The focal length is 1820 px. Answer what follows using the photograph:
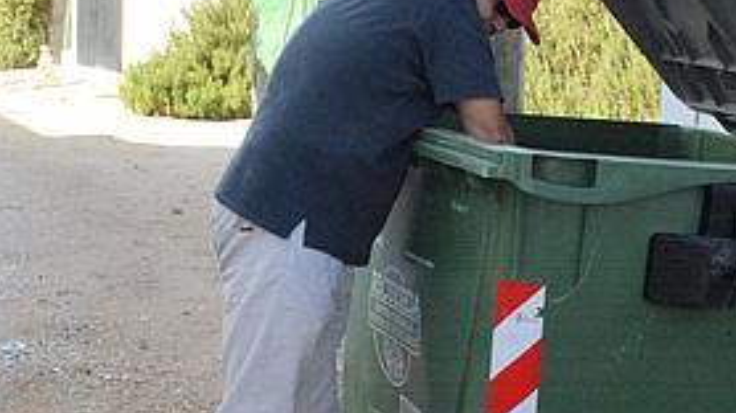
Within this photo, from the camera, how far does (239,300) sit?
4067 mm

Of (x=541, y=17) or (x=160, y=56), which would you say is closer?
(x=541, y=17)

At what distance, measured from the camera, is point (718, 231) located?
144 inches

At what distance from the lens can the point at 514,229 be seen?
359 centimetres

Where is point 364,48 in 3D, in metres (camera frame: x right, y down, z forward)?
(-0.01, -0.34, 3.91)

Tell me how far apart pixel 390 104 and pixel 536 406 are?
0.74 metres

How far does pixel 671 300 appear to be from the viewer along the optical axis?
3649mm

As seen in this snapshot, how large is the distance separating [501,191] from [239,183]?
691mm

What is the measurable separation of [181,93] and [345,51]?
15901 millimetres

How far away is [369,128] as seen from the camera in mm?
3934

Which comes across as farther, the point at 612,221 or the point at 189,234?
the point at 189,234

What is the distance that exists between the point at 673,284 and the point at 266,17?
15034 mm

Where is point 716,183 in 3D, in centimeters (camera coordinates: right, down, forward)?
(70, -5, 365)

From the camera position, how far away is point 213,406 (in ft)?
22.8

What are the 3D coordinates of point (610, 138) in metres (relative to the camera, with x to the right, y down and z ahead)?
(0.69, -0.19, 5.19)

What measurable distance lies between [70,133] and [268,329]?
14.6 meters

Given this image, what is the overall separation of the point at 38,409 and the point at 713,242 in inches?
152

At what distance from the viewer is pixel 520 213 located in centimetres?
358

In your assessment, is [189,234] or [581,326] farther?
[189,234]

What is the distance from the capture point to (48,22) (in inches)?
1180

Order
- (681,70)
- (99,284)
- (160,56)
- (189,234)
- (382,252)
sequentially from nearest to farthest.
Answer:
(382,252) → (681,70) → (99,284) → (189,234) → (160,56)

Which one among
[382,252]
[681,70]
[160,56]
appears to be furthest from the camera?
[160,56]

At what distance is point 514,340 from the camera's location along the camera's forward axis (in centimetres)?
363
